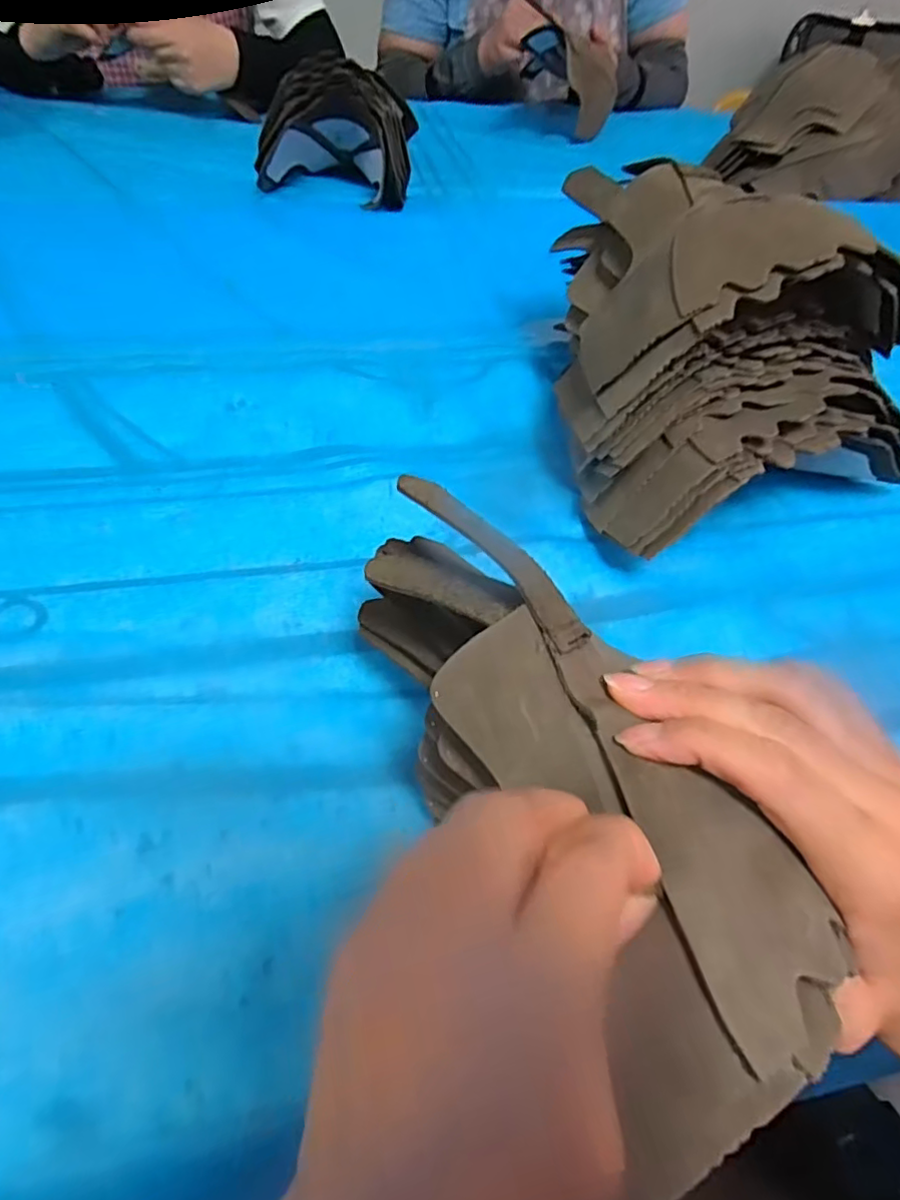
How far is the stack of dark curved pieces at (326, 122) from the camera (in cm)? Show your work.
Edge pixels: (258, 138), (410, 162)
Actual span ≈ 16.3 cm
Span in the image = √((410 - 258)² + (162 - 138)²) = 154 px
Focal length ≈ 600 px
Depth = focal length × actual span / span in the image = 600 × 16.3 / 154 = 63.5 cm
